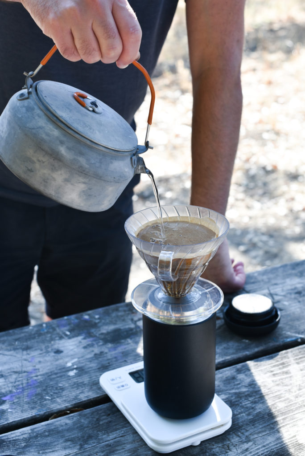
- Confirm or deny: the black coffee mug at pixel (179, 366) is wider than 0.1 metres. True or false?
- False
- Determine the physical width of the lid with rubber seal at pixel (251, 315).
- Approximately 0.076 metres
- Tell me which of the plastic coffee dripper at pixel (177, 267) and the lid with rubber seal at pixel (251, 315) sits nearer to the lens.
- The plastic coffee dripper
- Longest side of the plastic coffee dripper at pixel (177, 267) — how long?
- Approximately 0.133 metres
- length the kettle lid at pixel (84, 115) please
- Approximately 0.129 metres
